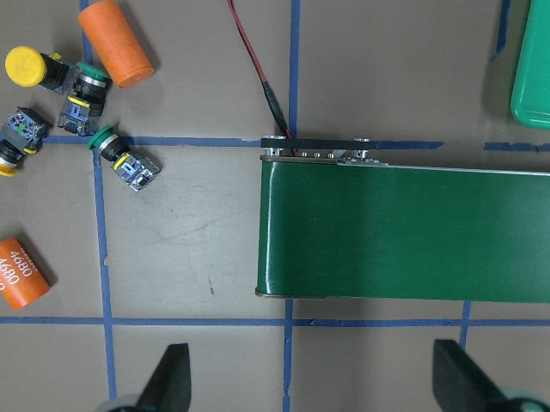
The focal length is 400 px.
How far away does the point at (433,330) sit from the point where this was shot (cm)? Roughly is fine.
I'd say 54 cm.
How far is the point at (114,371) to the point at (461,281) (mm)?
roughly 464 mm
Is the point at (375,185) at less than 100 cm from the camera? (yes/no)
Yes.
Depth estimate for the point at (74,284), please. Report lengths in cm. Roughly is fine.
Maybe 52 cm.
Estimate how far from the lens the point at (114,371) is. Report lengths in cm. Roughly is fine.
The camera is 55 cm from the point at (114,371).
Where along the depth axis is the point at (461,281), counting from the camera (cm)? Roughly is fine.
About 45 cm from the camera.
